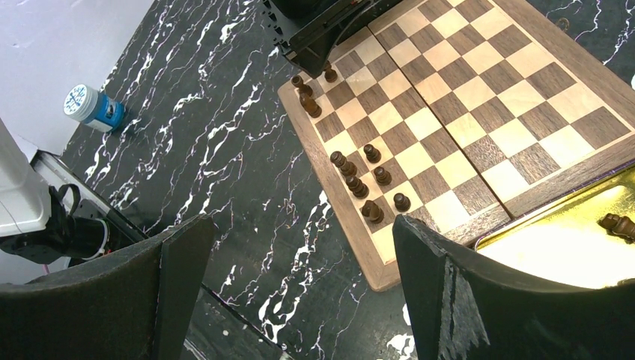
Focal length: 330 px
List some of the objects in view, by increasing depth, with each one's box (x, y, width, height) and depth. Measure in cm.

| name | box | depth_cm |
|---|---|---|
| yellow tray | [478, 167, 157, 122] | 28.3 |
| brown wooden chess piece | [361, 200, 23, 24] | 30.2 |
| brown wooden chess piece | [393, 193, 18, 19] | 31.4 |
| wooden chessboard | [279, 0, 356, 291] | 32.3 |
| brown wooden chess piece | [345, 176, 24, 23] | 32.6 |
| brown wooden chess piece | [374, 166, 18, 19] | 32.7 |
| brown wooden chess piece | [363, 144, 18, 20] | 34.1 |
| brown wooden chess piece | [330, 151, 27, 25] | 34.7 |
| brown wooden chess piece | [300, 93, 22, 25] | 37.8 |
| blue plastic jar | [64, 84, 61, 49] | 54.2 |

